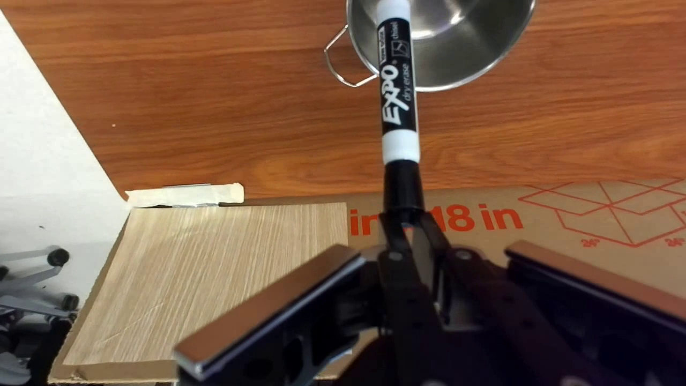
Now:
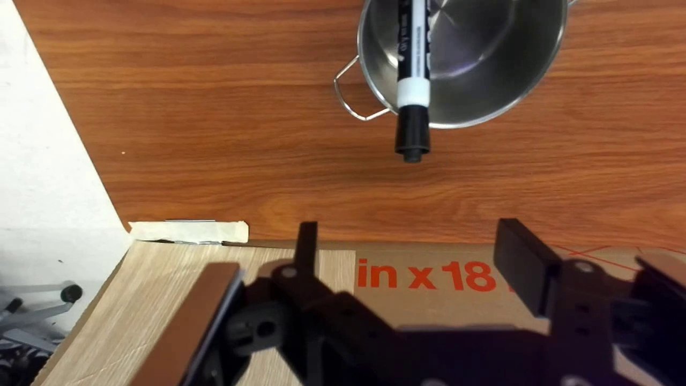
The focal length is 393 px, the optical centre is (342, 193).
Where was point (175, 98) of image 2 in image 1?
[162, 69]
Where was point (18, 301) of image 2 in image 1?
[4, 269]
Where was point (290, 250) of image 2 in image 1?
[285, 207]
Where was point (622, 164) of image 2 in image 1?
[587, 109]
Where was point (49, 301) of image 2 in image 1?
[36, 267]
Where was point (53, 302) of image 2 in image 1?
[41, 267]
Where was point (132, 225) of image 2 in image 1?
[129, 194]
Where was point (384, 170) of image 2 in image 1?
[370, 127]
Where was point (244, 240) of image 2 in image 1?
[240, 200]
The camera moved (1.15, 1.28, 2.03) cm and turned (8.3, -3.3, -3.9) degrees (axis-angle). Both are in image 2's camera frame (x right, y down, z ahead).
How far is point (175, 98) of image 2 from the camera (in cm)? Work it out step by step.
In image 1: (162, 69)
Lens distortion: small
Corrected for the turn = (162, 69) rotated by (-8.3, 3.3, 3.9) degrees = (201, 121)
Disparity in x = 201 - 175 = 26 px
Pixels from centre = 201 - 342 = -141 px
Depth = (focal length * move right - pixels from centre * move ahead) / disparity = (393 * 1.15 - (-141) * 2.03) / 26 = (451.95 - (-286.23)) / 26 = 738.18 / 26 = 28.4 cm
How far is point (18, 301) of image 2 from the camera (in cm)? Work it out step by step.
In image 1: (4, 269)
Lens distortion: small
Corrected for the turn = (4, 269) rotated by (-8.3, 3.3, 3.9) degrees = (25, 302)
Disparity in x = 25 - 18 = 7 px, too small to triangulate
Depth ≈ 153.0 cm
